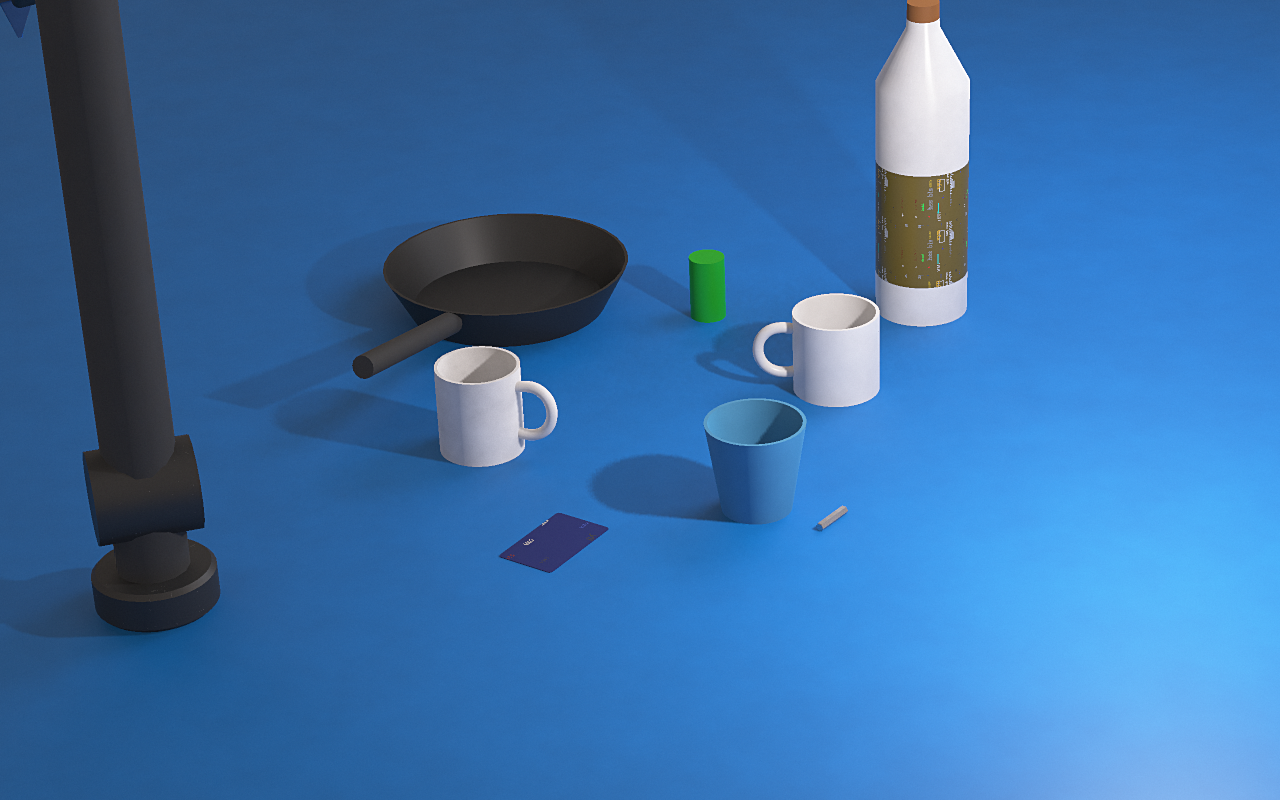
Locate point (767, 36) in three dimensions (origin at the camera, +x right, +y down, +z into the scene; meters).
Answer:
(0.154, -0.439, 3.503)

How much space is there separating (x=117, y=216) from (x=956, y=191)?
0.873m

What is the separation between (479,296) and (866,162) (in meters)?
0.513

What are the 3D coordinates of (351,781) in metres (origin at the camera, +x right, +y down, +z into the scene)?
(-0.212, 0.280, 2.133)

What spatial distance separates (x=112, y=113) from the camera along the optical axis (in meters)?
2.165

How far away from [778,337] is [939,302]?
6.18 inches

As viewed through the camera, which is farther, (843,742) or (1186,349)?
(1186,349)

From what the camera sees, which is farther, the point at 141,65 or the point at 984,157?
the point at 141,65

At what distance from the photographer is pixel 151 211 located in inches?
121.96

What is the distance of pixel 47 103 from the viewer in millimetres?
3397

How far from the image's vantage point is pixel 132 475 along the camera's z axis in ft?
7.501

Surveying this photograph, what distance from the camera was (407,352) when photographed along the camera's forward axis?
2649mm

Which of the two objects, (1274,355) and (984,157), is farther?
(984,157)

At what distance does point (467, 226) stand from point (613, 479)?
496 mm

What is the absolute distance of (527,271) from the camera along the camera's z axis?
2914mm

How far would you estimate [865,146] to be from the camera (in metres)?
3.182

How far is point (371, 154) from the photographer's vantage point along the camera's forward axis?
321.7cm
